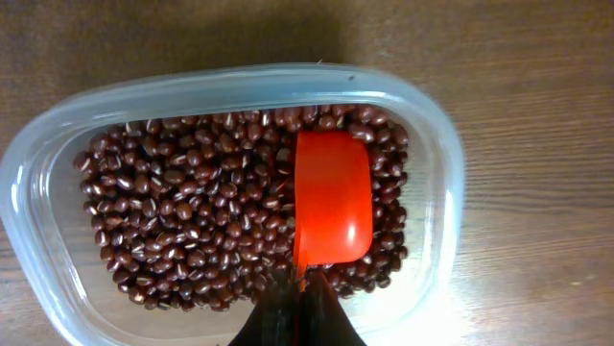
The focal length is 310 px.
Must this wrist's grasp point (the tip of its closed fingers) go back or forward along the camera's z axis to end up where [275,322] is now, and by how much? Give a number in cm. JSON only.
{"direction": "back", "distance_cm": 3.3}

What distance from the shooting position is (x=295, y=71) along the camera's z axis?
0.099m

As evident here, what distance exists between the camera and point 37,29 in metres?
0.150

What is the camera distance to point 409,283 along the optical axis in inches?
8.71

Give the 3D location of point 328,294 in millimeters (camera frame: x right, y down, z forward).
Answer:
(6, 30, 75)

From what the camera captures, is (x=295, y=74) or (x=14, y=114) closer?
(x=295, y=74)

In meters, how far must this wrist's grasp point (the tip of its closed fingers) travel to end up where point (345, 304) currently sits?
0.144

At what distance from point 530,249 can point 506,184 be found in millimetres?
61

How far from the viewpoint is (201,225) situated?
13.5 cm

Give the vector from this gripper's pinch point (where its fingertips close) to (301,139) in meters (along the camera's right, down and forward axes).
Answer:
(-0.001, -0.047, 0.028)

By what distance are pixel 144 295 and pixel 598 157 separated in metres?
0.278

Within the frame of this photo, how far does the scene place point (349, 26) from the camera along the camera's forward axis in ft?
0.528

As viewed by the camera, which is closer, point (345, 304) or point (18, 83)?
point (18, 83)

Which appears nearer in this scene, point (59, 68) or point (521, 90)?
point (59, 68)

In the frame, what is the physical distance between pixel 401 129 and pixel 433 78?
6.2cm

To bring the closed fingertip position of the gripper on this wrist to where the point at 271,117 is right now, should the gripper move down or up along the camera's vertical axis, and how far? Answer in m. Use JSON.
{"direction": "up", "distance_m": 0.056}

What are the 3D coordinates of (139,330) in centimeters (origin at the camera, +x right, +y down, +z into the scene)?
(-11.5, 11.0, 21.5)

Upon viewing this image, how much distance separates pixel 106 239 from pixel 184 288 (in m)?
0.040

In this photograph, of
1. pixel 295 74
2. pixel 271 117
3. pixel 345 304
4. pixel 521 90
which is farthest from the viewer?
pixel 345 304

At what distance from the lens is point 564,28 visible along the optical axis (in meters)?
0.171

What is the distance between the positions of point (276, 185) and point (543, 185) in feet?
0.609

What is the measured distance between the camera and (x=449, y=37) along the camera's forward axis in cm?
16.7

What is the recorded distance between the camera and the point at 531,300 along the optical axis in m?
0.238

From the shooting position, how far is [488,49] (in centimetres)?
17.1

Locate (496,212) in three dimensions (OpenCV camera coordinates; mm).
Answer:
(129, 27, 208)

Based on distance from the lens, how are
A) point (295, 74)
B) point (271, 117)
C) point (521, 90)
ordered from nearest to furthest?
point (295, 74) < point (271, 117) < point (521, 90)

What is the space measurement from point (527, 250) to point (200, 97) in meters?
0.243
